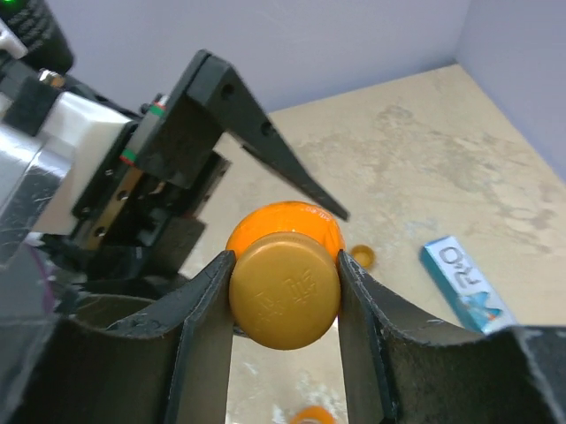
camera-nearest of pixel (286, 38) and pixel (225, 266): Pixel (225, 266).
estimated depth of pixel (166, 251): 0.212 metres.
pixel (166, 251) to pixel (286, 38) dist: 0.564 metres.
